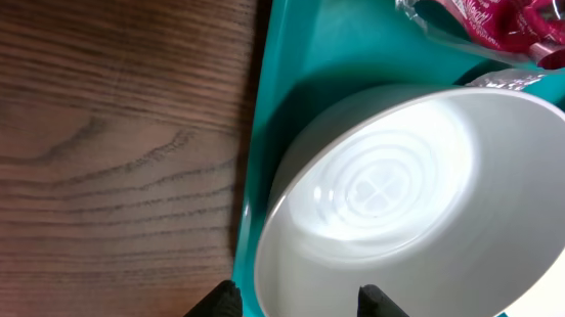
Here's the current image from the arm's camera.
Query: Operator question: how far should I jog the arm left/right and up/down to center on the teal tray located at (345, 46) in cm? Return JSON. Use signs: + is right and down.
Result: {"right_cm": 1.7, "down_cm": -6.3}
Query: the move, not forward, that aims the claw at the white bowl located at (429, 190) in cm? Return JSON. Use signs: + is right and down.
Result: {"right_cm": 6.0, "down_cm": -0.1}
Query: Please estimate how far the teal tray located at (345, 46) lies ahead of the gripper tips along its pointing axis. I need it in cm. Return JSON.
Result: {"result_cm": 5.8}
Query: How much further along its pointing direction must the tool tip go to reach the level of the white bowl located at (429, 190) in cm? Return JSON.
Result: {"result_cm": 6.4}
